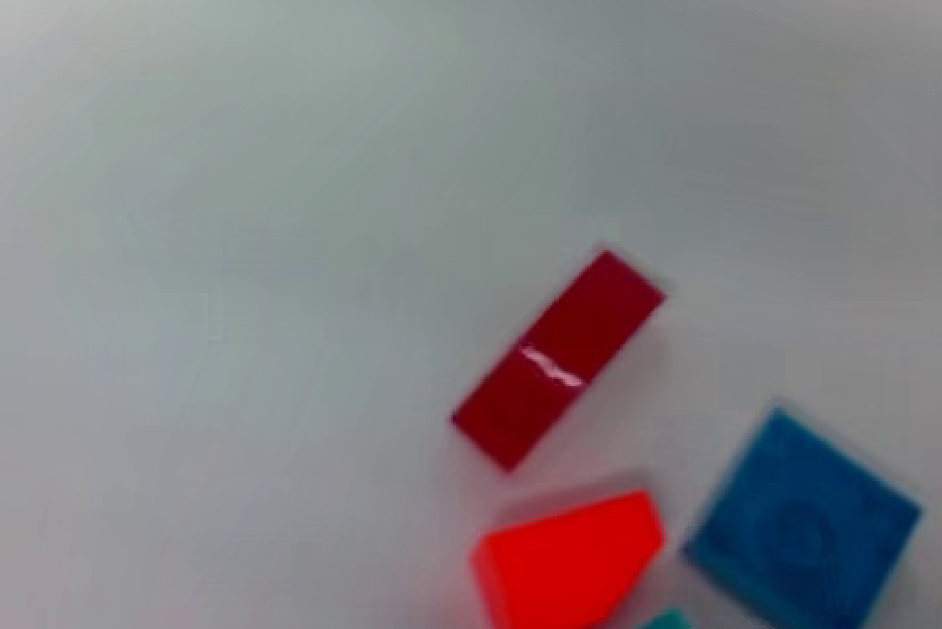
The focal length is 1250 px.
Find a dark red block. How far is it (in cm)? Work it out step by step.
Pixel: (559, 357)
Opposite edges: (478, 447), (634, 271)
Apparent size = √((634 - 478)² + (447 - 271)²) = 235 px
Actual size ≈ 4.7 cm
Depth = focal length × actual size / apparent size = 1250 × 4.7 / 235 = 25.0 cm
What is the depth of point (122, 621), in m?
0.222
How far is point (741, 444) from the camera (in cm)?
24.4
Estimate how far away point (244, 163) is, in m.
0.267
